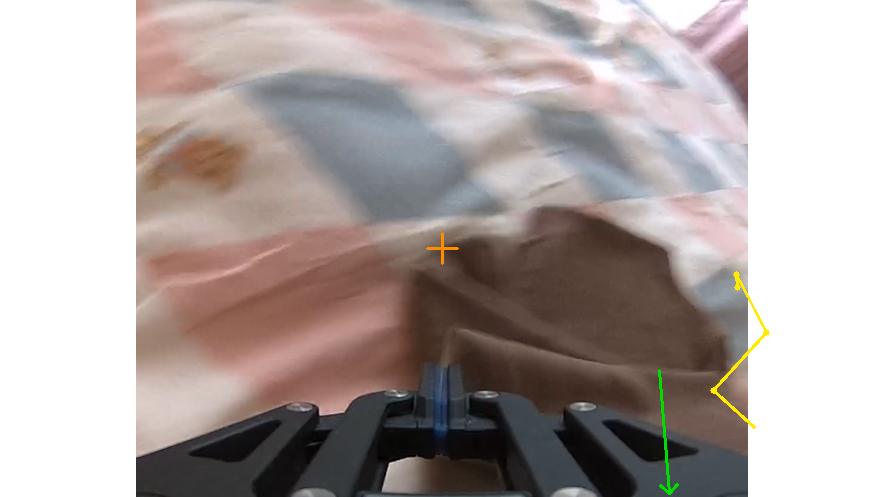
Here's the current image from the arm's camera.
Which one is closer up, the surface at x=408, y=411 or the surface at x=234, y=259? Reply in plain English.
Depth-wise, of the surface at x=408, y=411 and the surface at x=234, y=259, the nearer is the surface at x=408, y=411.

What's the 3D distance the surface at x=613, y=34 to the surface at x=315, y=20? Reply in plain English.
A string stretched from the surface at x=613, y=34 to the surface at x=315, y=20 would measure 61.3 cm.

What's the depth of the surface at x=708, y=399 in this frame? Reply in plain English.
From the viewpoint of this photo, the surface at x=708, y=399 is 36.7 cm away.

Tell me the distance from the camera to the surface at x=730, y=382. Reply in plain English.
Seen from the camera, the surface at x=730, y=382 lies at a depth of 41.0 cm.

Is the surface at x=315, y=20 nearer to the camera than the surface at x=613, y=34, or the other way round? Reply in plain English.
Between the surface at x=613, y=34 and the surface at x=315, y=20, the one closer to the camera is the surface at x=315, y=20.

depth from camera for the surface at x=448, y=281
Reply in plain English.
The camera sees the surface at x=448, y=281 at a depth of 27.6 cm.

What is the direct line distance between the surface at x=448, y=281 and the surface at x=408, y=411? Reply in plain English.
The segment joining the surface at x=448, y=281 and the surface at x=408, y=411 has a length of 17.3 cm.

